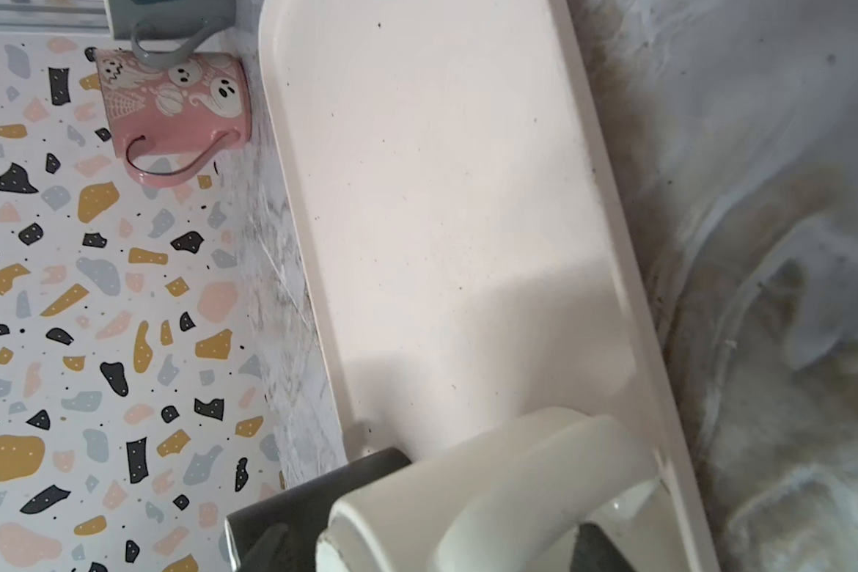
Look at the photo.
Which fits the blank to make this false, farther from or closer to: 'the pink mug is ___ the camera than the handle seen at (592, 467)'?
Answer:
Closer to
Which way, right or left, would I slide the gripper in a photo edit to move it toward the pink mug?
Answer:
Left
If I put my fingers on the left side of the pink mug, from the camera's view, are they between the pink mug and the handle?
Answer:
No
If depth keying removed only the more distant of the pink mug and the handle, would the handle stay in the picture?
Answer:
Yes
